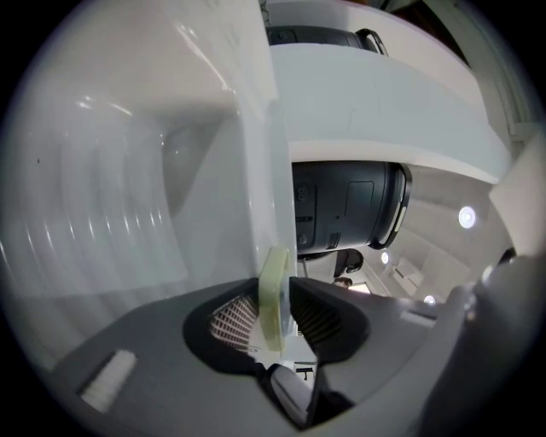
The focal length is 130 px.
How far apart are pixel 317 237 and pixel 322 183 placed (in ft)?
0.848

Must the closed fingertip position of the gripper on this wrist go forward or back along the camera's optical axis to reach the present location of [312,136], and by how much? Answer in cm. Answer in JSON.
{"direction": "forward", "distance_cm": 6.1}

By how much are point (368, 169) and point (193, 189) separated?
0.573 meters

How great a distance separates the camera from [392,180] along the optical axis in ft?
1.395

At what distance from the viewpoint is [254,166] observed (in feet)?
0.326

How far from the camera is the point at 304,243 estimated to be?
2.009 ft

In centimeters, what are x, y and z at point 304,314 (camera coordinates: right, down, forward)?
(2.2, 7.0, 7.9)

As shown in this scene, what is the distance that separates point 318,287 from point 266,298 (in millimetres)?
43

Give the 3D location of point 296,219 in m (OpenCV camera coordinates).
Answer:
(0.093, 0.008, 0.545)

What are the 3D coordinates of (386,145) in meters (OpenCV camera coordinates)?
(0.194, -0.126, 0.163)

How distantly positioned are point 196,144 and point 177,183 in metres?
0.030

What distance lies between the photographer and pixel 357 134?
0.160 metres

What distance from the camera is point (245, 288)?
0.263 ft

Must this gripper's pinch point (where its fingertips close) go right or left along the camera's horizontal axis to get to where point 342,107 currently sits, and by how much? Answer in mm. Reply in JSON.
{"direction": "right", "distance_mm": 97}

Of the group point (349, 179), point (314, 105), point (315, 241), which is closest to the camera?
point (314, 105)

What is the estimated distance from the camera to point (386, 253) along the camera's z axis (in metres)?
4.494

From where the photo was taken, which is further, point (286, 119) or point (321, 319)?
point (286, 119)

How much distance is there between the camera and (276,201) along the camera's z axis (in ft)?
0.542

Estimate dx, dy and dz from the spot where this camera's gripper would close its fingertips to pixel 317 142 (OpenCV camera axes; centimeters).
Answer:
(6.0, -17.2, 7.1)

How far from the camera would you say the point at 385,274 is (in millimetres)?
4344

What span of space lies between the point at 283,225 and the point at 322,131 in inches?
6.05

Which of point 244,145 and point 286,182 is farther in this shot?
point 286,182

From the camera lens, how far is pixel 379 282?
4.479m

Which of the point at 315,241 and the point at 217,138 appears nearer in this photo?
the point at 217,138

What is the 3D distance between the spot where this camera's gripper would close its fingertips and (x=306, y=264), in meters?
0.896

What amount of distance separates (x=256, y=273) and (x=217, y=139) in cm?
11.1

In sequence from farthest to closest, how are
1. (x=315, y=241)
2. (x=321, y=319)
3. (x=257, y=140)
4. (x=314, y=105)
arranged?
(x=315, y=241) → (x=314, y=105) → (x=257, y=140) → (x=321, y=319)
